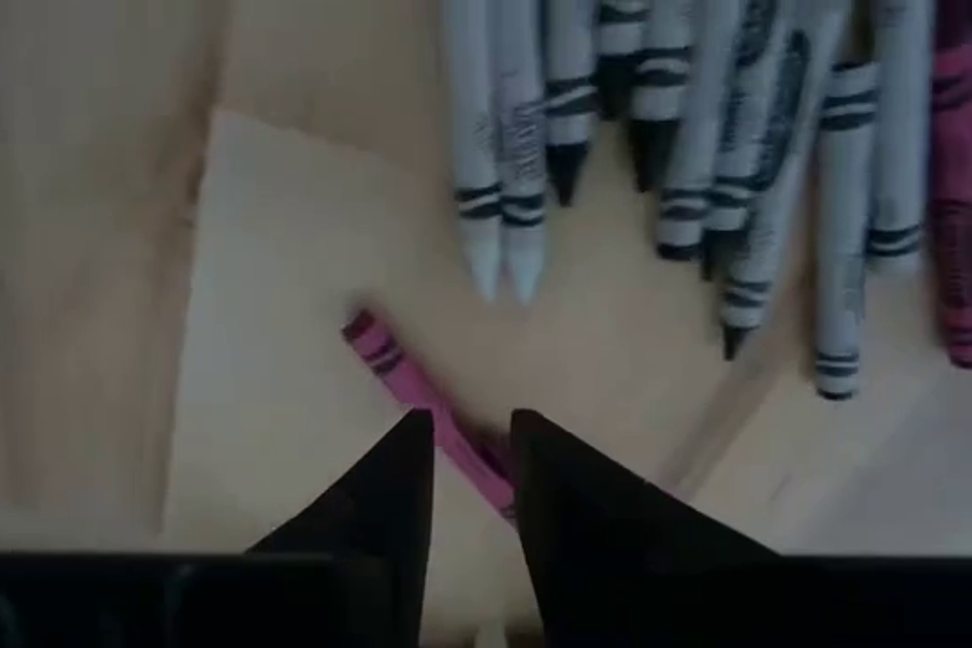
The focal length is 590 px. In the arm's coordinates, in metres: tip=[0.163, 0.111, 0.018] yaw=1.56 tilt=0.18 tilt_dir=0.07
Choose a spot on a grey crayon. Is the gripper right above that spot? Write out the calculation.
Grey crayon: pixel (812, 47)
Where the gripper would land: (462, 332)
Error right in the picture ≈ 0.057 m
Error up in the picture ≈ 0.062 m
Picture right, in the arm's axes = (cos(yaw), sin(yaw)) = (cos(1.56), sin(1.56)) = (0.011, 1.000)
Picture up, in the arm's axes = (-sin(yaw), cos(yaw)) = (-1.000, 0.011)
Move = error right * picture right + error up * picture up = 0.057 * (0.011, 1.000) + 0.062 * (-1.000, 0.011) = (-0.061, 0.058) m
Goal = tip + move = (0.163, 0.111) + (-0.061, 0.058) = (0.102, 0.169) m
Length of the move = sqrt((-0.061)^2 + 0.058^2) = 0.084 m
Lined up (within 0.02 m)? 0.084 >= 0.02, so no
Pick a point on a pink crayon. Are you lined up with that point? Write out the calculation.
Pink crayon: pixel (371, 341)
Where the gripper would land: (462, 332)
Error right in the picture ≈ -0.021 m
Error up in the picture ≈ 0.000 m
Picture right, in the arm's axes = (cos(yaw), sin(yaw)) = (cos(1.56), sin(1.56)) = (0.011, 1.000)
Picture up, in the arm's axes = (-sin(yaw), cos(yaw)) = (-1.000, 0.011)
Move = error right * picture right + error up * picture up = -0.021 * (0.011, 1.000) + 0.000 * (-1.000, 0.011) = (0.000, -0.021) m
Goal = tip + move = (0.163, 0.111) + (0.000, -0.021) = (0.163, 0.090) m
Length of the move = sqrt(0.000^2 + (-0.021)^2) = 0.021 m
Lined up (within 0.02 m)? 0.021 >= 0.02, so no
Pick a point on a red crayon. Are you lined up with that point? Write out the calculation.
Red crayon: pixel (960, 108)
Where the gripper would land: (462, 332)
Error right in the picture ≈ 0.089 m
Error up in the picture ≈ 0.051 m
Picture right, in the arm's axes = (cos(yaw), sin(yaw)) = (cos(1.56), sin(1.56)) = (0.011, 1.000)
Picture up, in the arm's axes = (-sin(yaw), cos(yaw)) = (-1.000, 0.011)
Move = error right * picture right + error up * picture up = 0.089 * (0.011, 1.000) + 0.051 * (-1.000, 0.011) = (-0.050, 0.090) m
Goal = tip + move = (0.163, 0.111) + (-0.050, 0.090) = (0.113, 0.201) m
Length of the move = sqrt((-0.050)^2 + 0.090^2) = 0.103 m
Lined up (within 0.02 m)? 0.103 >= 0.02, so no
